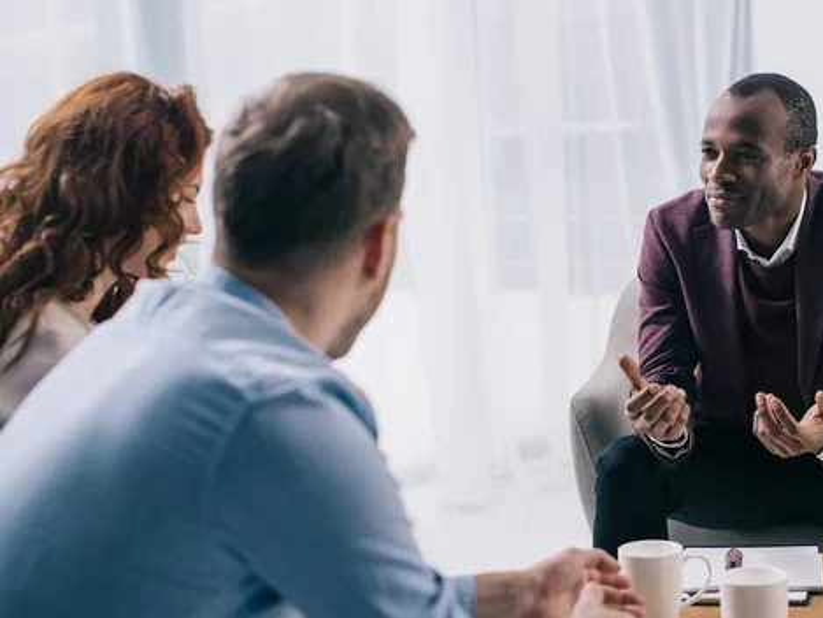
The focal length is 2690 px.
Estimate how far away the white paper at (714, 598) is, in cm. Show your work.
Endpoints: (683, 597), (810, 599)
Actual size ≈ 17.7 cm
Size in pixels = √((810 - 683)² + (599 - 597)²) = 127 px
Distance = focal length × actual size / size in pixels = 2690 × 17.7 / 127 = 374.9 cm
